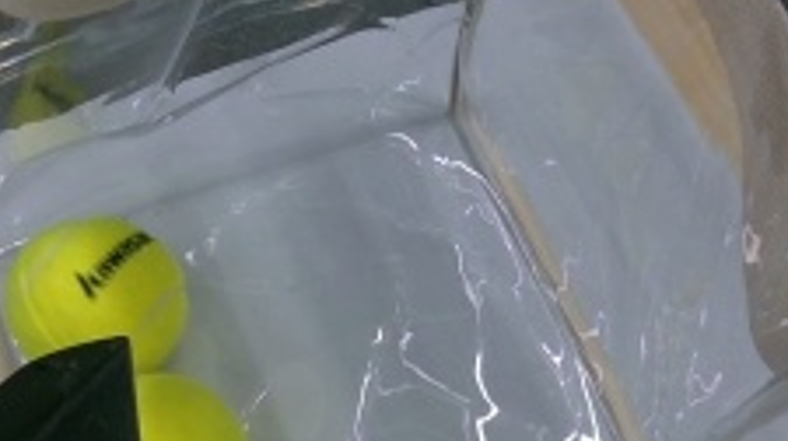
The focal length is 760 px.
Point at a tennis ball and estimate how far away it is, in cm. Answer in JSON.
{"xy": [92, 281], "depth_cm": 27.2}
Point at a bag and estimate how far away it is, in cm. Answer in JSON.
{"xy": [492, 134], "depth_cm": 38.0}
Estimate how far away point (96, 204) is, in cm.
35.1
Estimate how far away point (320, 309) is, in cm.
34.0
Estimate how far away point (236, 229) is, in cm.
35.2
